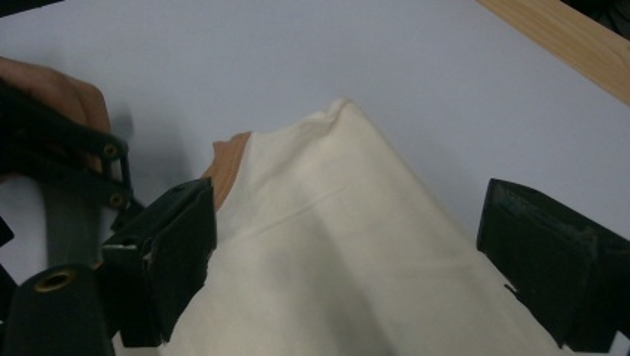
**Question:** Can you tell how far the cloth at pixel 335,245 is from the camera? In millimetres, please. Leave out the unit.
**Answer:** 181

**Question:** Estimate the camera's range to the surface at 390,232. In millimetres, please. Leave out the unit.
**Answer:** 183

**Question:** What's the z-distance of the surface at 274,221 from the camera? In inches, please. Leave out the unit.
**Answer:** 7.5

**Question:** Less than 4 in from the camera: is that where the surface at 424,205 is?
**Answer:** no

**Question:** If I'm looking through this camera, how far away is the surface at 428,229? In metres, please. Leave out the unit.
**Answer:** 0.183

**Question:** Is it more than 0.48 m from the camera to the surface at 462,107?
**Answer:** no

